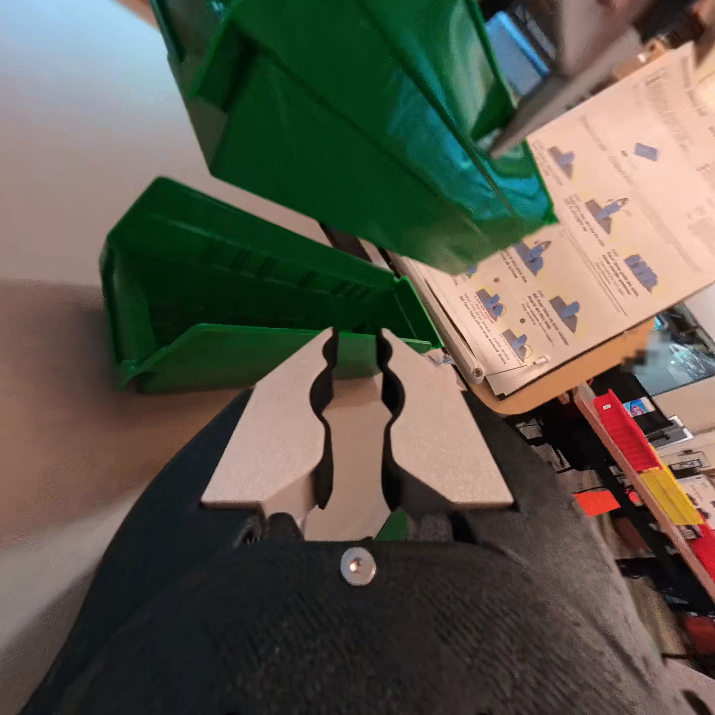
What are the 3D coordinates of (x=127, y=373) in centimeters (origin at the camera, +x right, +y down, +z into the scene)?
(-12.2, 0.9, 16.0)

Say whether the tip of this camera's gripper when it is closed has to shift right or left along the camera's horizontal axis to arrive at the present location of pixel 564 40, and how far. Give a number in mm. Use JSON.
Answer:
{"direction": "right", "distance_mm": 88}

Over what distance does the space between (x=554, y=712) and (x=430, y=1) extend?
0.168m

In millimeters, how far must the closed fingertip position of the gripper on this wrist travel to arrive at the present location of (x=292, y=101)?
92

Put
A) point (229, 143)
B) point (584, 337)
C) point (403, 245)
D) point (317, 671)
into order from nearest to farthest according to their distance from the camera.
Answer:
point (317, 671) → point (229, 143) → point (403, 245) → point (584, 337)

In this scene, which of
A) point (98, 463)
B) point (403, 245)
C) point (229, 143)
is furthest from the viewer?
point (403, 245)

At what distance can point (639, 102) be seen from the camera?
0.396m

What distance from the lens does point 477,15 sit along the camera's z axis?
10.8 cm

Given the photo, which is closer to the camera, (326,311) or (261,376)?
(261,376)

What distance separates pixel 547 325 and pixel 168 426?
42.8cm

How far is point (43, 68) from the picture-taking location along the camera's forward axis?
10.84 inches

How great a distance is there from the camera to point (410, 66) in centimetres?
10.8

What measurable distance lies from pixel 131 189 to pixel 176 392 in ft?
0.676

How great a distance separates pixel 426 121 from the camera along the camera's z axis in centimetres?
13.2

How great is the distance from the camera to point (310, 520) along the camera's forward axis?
9.47 inches

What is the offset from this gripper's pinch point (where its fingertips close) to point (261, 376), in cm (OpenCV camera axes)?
(-7.8, 3.0, 9.1)

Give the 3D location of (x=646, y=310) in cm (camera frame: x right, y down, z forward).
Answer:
(35.8, -5.8, 37.2)

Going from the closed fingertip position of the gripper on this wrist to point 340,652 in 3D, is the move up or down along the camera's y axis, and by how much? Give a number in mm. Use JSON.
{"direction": "down", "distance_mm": 55}

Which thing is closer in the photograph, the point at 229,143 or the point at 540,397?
the point at 229,143

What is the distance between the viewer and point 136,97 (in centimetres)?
34.6

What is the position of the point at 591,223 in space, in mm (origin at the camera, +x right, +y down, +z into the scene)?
(303, -173, 388)

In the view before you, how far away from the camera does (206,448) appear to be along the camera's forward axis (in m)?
0.074

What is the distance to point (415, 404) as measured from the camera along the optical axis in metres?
0.088

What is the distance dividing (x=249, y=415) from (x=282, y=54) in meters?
0.108

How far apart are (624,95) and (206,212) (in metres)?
0.557

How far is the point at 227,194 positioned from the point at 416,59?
34.4cm
